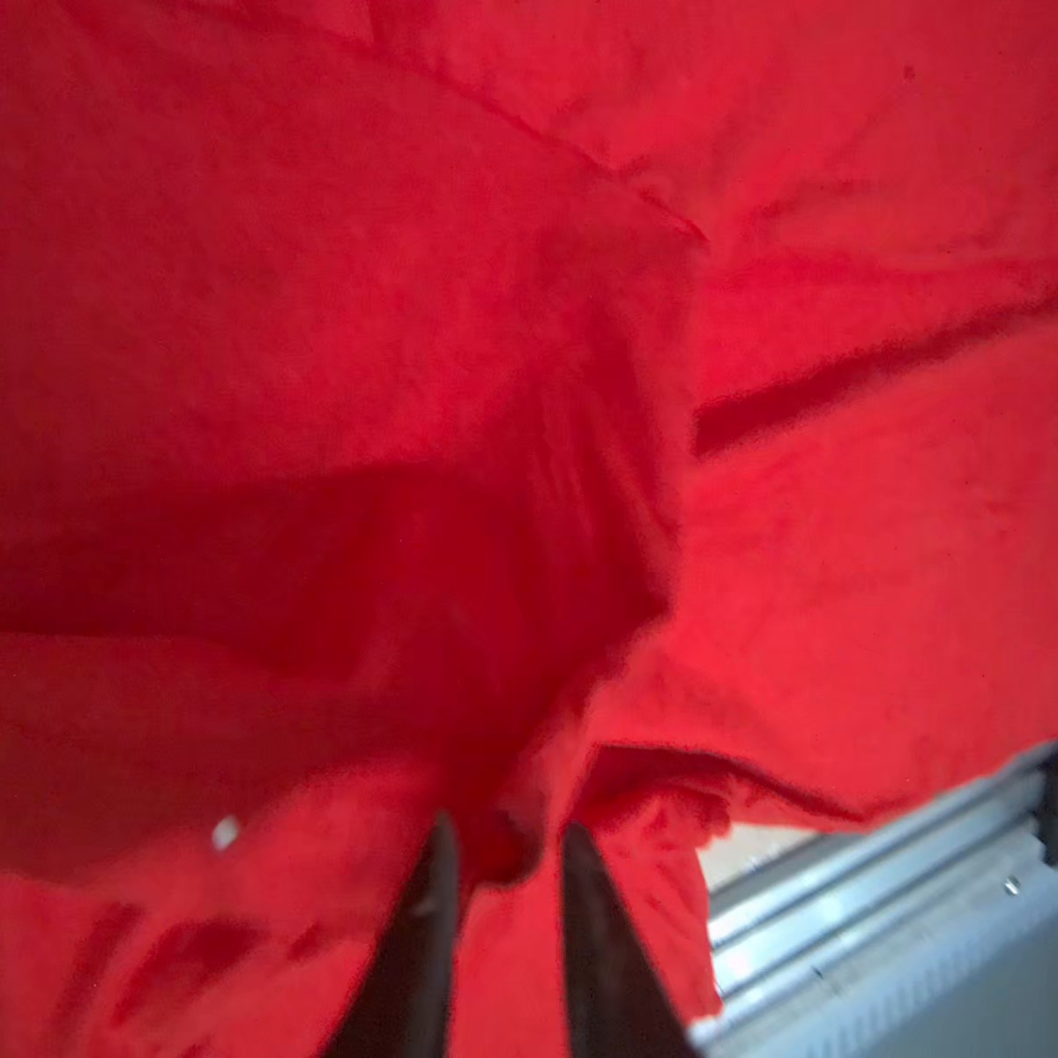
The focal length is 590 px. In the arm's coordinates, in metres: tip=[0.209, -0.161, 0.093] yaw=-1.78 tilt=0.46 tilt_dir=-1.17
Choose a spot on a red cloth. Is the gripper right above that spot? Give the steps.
Red cloth: pixel (361, 416)
Where the gripper would land: (399, 650)
Offset right in the picture ≈ -0.008 m
Offset up in the picture ≈ 0.061 m
Picture right, in the arm's axes = (cos(yaw), sin(yaw)) = (cos(-1.78), sin(-1.78)) = (-0.208, -0.978)
Picture up, in the arm's axes = (-sin(yaw), cos(yaw)) = (0.978, -0.208)
Move = offset right × picture right + offset up × picture up = -0.008 × (-0.208, -0.978) + 0.061 × (0.978, -0.208) = (0.061, -0.005) m
Goal = tip + move = (0.209, -0.161) + (0.061, -0.005) = (0.270, -0.166) m
Length of the move = √(0.061² + (-0.005)²) = 0.061 m
Lined up (within 0.02 m)? 0.061 ≥ 0.02, so no
